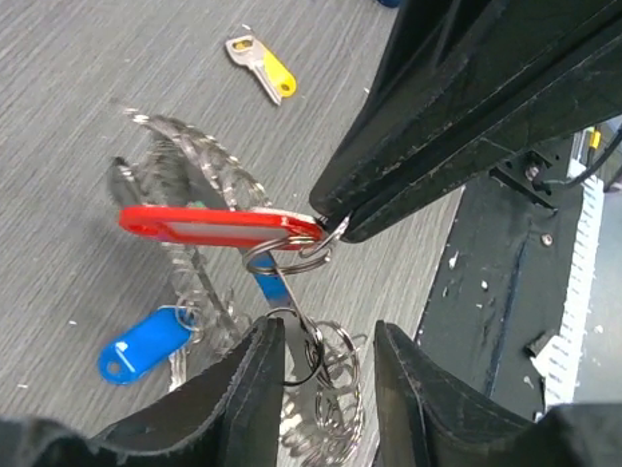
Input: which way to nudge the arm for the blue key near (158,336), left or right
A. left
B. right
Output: A
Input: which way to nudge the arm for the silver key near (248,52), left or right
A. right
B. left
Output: B
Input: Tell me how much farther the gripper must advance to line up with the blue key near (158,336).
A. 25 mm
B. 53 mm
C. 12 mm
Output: B
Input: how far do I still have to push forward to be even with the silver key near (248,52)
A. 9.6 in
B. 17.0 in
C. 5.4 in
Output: A
